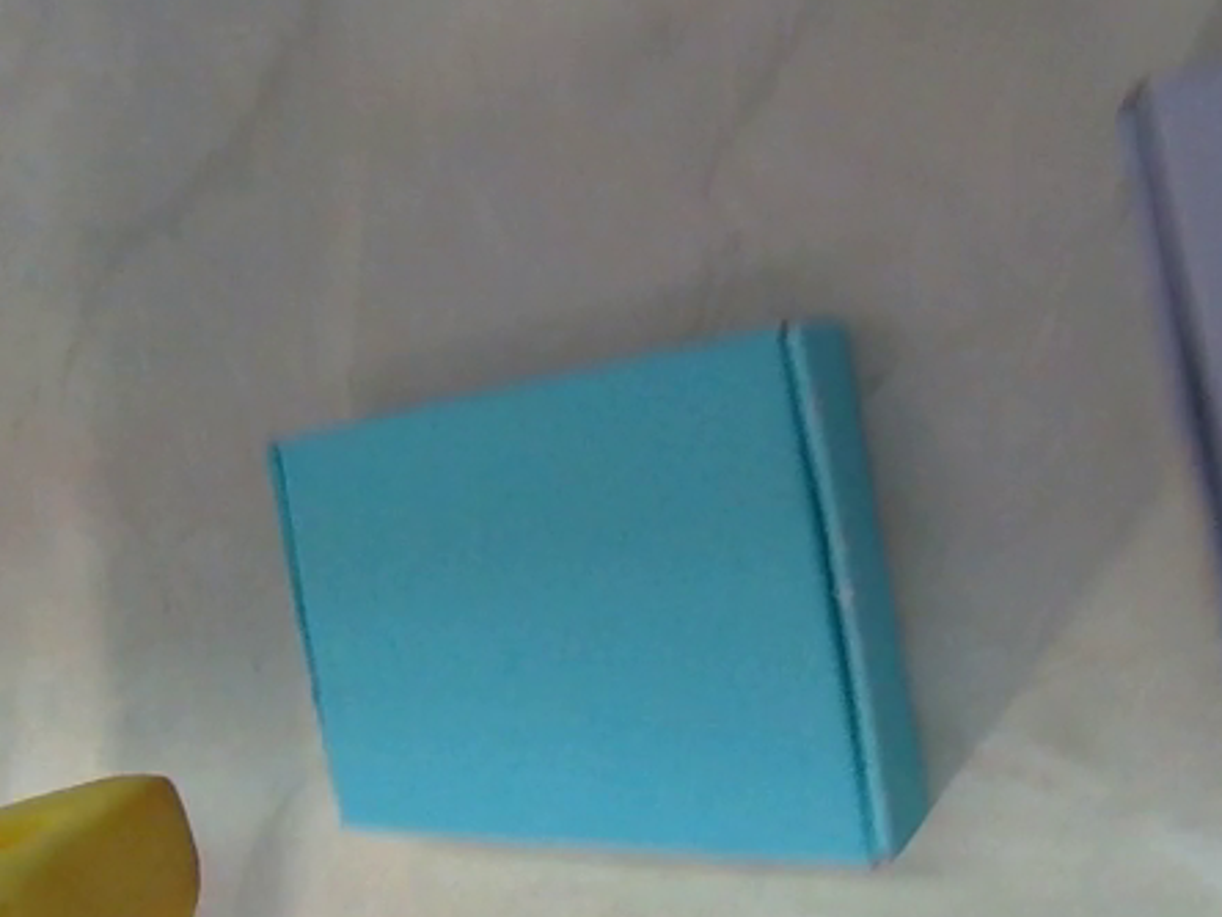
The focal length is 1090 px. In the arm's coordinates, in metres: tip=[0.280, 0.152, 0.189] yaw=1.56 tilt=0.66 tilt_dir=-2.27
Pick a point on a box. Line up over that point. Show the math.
Box: at (598, 612)
Where the gripper would land: (1124, 529)
Gap right in the image: about -0.129 m
Gap up in the image: about -0.027 m
Image right, in the arm's axes = (cos(yaw), sin(yaw)) = (cos(1.56), sin(1.56)) = (0.011, 1.000)
Image up, in the arm's axes = (-sin(yaw), cos(yaw)) = (-1.000, 0.011)
Move = gap right * image right + gap up * image up = -0.129 * (0.011, 1.000) + (-0.027) * (-1.000, 0.011) = (0.026, -0.129) m
New position = tip + move = (0.280, 0.152) + (0.026, -0.129) = (0.306, 0.023) m
Length of the move = sqrt(0.026^2 + (-0.129)^2) = 0.132 m
Already lined up (within 0.02 m)? 0.132 >= 0.02, so no
